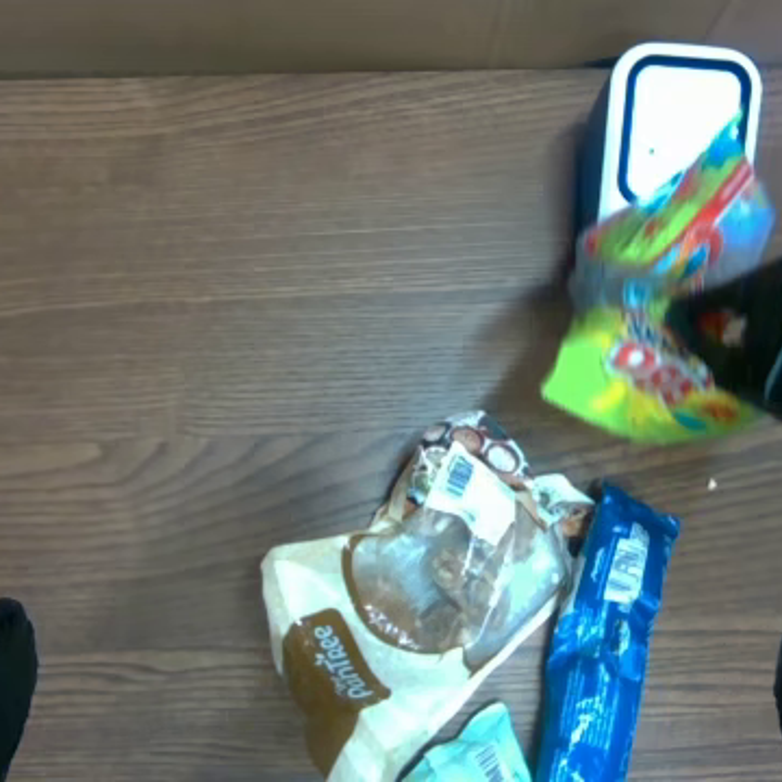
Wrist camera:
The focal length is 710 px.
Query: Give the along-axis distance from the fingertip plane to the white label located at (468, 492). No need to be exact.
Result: Approximately 27 cm.
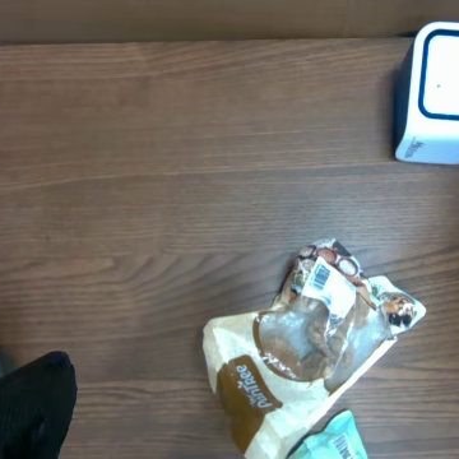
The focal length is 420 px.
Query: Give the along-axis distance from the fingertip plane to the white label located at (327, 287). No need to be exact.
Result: Approximately 25 cm.
